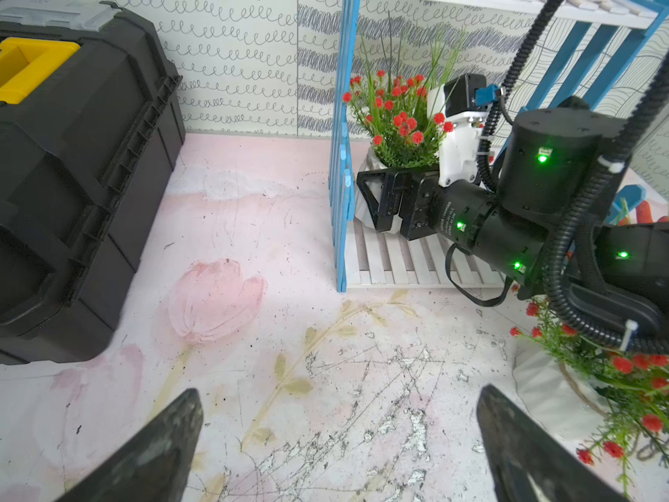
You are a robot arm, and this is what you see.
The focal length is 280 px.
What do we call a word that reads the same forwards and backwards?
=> It is called a palindrome.
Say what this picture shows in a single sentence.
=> A black robot arm reaches toward a potted plant on a small blue and white shelf, with a black toolbox off to the left.
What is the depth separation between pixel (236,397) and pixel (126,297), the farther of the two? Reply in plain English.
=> I'd say 5.0 cm.
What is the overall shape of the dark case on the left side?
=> Roughly a rectangular box
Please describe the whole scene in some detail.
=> A black robot arm with small green lights reaches in from the right and holds its gripper by a potted plant with red flowers on a blue and white shelf. Another potted plant with red flowers sits at the lower right, and a black toolbox with a yellow part on top stands on the left. The surface is pale with a faded pink flower pattern, and the wall behind is covered in scribbled lines.
